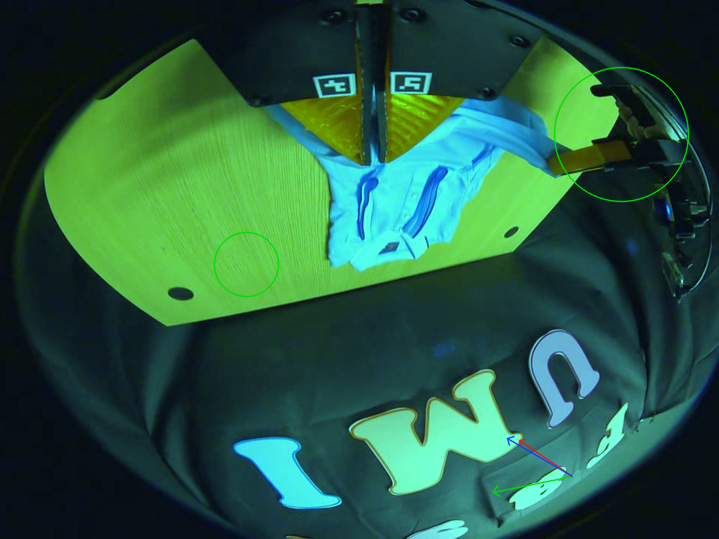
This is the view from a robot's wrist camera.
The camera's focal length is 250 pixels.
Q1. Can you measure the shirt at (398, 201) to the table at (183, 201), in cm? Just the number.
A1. 30.0

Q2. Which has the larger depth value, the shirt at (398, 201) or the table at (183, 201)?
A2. shirt

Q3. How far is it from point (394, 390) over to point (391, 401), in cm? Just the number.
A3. 2.9

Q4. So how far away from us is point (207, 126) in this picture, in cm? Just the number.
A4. 16.0

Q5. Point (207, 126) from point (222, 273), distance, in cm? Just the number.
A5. 28.1

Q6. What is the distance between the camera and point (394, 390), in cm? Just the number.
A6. 43.9

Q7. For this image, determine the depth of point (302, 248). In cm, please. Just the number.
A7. 38.3

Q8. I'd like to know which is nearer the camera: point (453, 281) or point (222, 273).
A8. point (222, 273)

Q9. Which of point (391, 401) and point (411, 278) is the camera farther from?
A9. point (411, 278)

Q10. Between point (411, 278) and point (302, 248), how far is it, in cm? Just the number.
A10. 32.0

